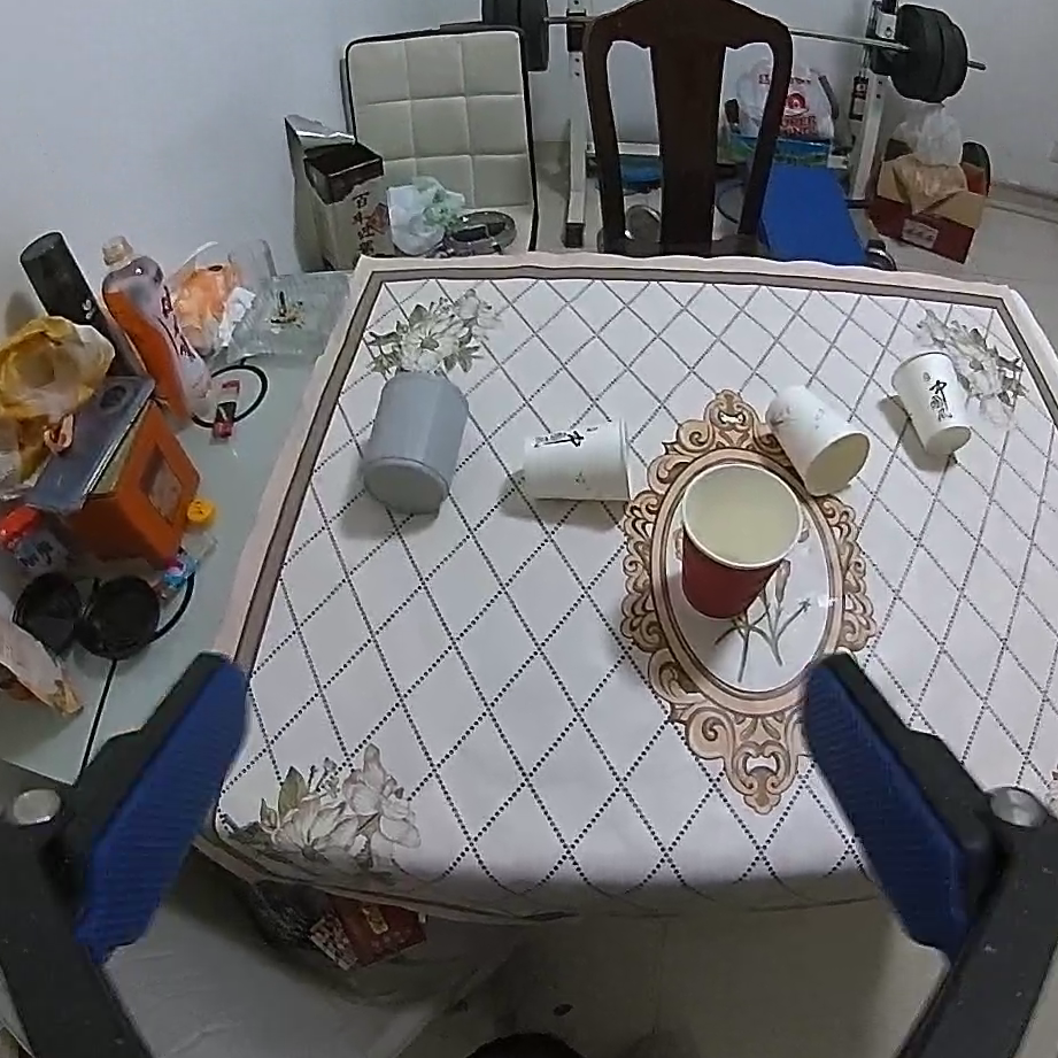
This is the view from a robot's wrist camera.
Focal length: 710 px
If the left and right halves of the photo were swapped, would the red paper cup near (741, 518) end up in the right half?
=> No.
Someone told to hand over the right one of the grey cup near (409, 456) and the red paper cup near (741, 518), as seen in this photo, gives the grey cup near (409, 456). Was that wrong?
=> Yes.
